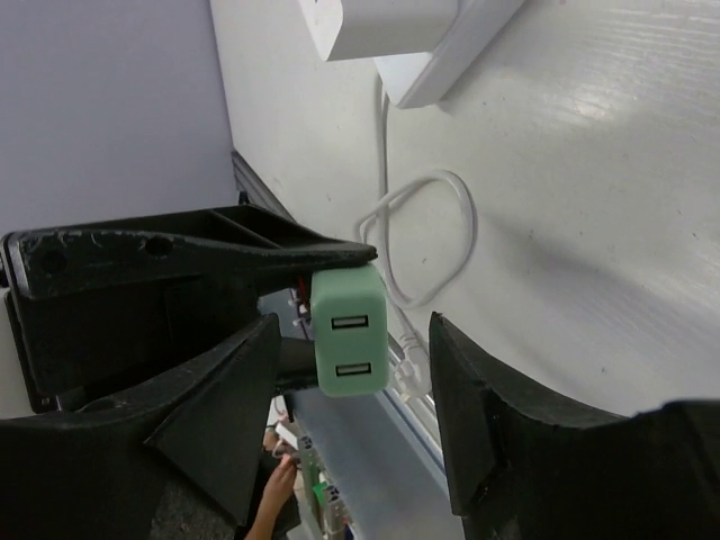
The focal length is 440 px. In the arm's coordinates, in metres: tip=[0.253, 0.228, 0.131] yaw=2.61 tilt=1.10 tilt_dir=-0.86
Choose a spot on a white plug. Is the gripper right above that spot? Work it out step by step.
White plug: at (349, 28)
Where the gripper would land: (360, 320)
Offset right in the image ~ -0.069 m
Offset up in the image ~ 0.082 m
Image right, in the arm's axes = (cos(yaw), sin(yaw)) = (cos(2.61), sin(2.61)) = (-0.862, 0.507)
Image up, in the arm's axes = (-sin(yaw), cos(yaw)) = (-0.507, -0.862)
Move = offset right * image right + offset up * image up = -0.069 * (-0.862, 0.507) + 0.082 * (-0.507, -0.862) = (0.018, -0.106) m
New position = tip + move = (0.253, 0.228) + (0.018, -0.106) = (0.271, 0.122) m
Distance to move = sqrt(0.018**2 + (-0.106)**2) = 0.108 m
Lined up (within 0.02 m)? 0.108 >= 0.02, so no
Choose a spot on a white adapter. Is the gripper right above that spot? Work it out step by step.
White adapter: at (443, 34)
Where the gripper would land: (360, 320)
Offset right in the image ~ -0.076 m (measured in the arm's xy plane; from this camera angle, the point appears right of the landing spot)
Offset up in the image ~ 0.077 m
Image right, in the arm's axes = (cos(yaw), sin(yaw)) = (cos(2.61), sin(2.61)) = (-0.862, 0.507)
Image up, in the arm's axes = (-sin(yaw), cos(yaw)) = (-0.507, -0.862)
Move = offset right * image right + offset up * image up = -0.076 * (-0.862, 0.507) + 0.077 * (-0.507, -0.862) = (0.026, -0.105) m
New position = tip + move = (0.253, 0.228) + (0.026, -0.105) = (0.279, 0.123) m
Distance to move = sqrt(0.026**2 + (-0.105)**2) = 0.108 m
Lined up (within 0.02 m)? 0.108 >= 0.02, so no
